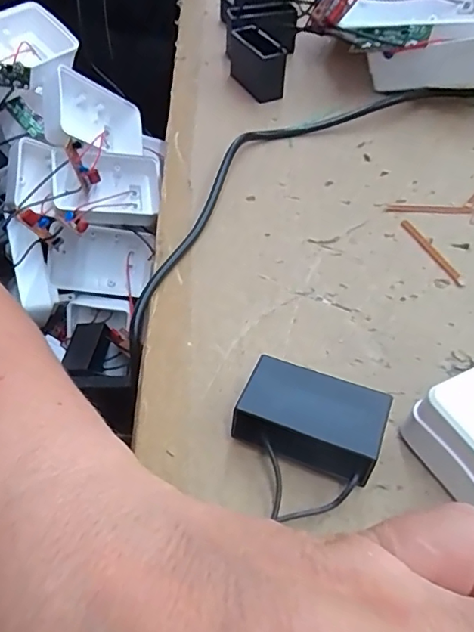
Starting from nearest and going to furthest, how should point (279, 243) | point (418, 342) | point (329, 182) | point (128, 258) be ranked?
point (418, 342), point (279, 243), point (329, 182), point (128, 258)

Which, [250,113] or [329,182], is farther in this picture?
[250,113]

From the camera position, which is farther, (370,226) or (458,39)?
(458,39)

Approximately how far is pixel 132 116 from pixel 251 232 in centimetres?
26.4

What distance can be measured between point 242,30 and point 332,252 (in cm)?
19.3

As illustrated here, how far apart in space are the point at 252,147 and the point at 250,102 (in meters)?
0.060

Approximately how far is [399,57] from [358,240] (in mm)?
141

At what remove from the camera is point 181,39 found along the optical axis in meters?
0.427

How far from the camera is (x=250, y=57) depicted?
13.99 inches

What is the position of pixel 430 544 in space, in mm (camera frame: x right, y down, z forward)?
(37, 44, 100)

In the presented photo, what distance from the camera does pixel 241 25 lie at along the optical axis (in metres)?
0.366

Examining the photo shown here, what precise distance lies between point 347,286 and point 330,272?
0.012 metres

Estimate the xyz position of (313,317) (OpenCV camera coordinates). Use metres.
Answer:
(0.032, 0.001, 0.232)

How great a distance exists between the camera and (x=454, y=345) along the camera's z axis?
0.221 metres

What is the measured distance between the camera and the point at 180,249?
10.16 inches

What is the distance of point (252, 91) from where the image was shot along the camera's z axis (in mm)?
367

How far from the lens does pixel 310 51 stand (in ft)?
1.345

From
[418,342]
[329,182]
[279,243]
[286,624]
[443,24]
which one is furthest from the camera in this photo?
[443,24]

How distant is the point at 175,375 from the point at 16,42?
1.153ft

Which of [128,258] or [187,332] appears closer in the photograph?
[187,332]

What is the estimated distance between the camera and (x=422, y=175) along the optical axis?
0.298 metres

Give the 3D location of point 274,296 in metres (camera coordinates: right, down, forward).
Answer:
(0.016, -0.008, 0.237)

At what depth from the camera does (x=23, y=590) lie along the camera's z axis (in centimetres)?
8.8
